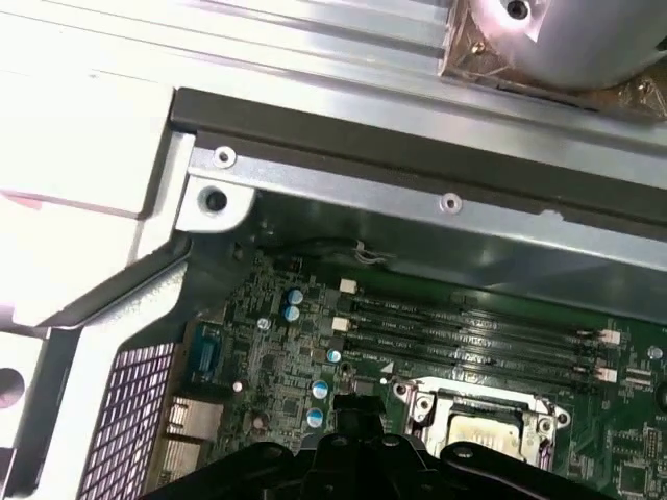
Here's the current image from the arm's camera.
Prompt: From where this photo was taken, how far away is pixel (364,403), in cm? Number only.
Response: 14.9

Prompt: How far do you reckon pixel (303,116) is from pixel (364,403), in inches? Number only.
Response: 4.1

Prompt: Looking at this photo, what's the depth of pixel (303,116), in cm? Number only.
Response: 9.0

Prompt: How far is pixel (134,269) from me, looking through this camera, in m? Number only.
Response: 0.091

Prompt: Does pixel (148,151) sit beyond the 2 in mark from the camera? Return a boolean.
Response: true

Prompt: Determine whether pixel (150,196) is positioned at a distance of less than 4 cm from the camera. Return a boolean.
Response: false

